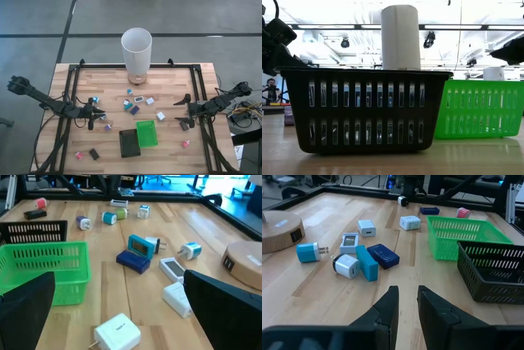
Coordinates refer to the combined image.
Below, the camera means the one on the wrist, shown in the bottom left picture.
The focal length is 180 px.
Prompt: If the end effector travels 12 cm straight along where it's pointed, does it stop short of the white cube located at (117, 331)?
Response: no

